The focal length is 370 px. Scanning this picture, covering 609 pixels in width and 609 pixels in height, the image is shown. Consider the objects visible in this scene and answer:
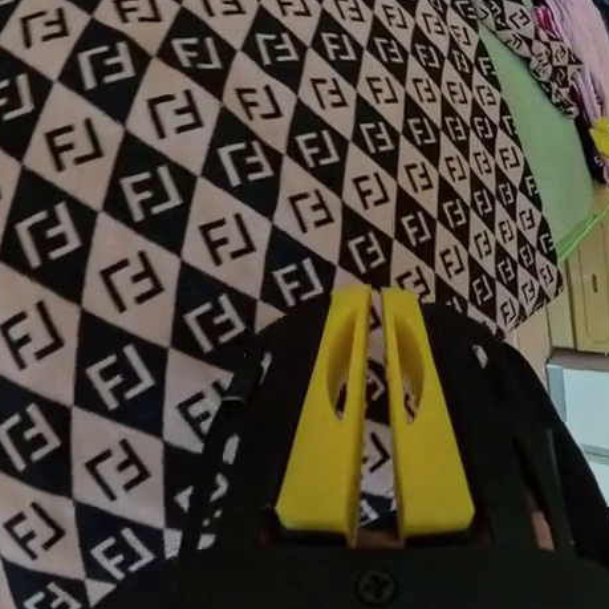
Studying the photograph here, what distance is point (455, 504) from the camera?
0.06m

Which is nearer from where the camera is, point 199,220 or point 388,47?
point 199,220

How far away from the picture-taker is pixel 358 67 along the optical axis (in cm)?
17.4

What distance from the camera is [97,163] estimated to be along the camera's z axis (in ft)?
0.38

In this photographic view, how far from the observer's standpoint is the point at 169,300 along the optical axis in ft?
0.42

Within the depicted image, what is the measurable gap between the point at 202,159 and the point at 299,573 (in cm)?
13.3

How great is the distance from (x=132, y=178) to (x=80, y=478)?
0.10 metres

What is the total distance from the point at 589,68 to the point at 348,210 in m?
0.61

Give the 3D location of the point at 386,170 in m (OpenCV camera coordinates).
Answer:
(0.041, -0.070, 0.182)

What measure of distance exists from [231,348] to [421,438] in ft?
0.28

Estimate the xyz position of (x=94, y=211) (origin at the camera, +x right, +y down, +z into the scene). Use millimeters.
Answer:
(-72, -30, 116)

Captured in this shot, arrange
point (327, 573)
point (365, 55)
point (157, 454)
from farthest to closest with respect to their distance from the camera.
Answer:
point (365, 55)
point (157, 454)
point (327, 573)

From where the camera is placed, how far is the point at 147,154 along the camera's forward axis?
12.4 centimetres

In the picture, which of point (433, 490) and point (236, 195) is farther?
point (236, 195)

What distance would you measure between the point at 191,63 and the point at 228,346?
0.11 meters

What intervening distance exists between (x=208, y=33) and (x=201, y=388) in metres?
0.14

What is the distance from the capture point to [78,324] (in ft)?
0.37

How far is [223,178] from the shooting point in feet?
0.46

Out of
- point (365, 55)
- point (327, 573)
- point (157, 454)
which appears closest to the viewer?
point (327, 573)

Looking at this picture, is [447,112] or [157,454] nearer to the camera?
[157,454]

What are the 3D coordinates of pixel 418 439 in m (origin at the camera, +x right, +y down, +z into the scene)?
(0.023, 0.028, 0.072)

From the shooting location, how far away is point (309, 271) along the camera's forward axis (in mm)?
159

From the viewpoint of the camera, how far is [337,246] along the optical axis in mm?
167
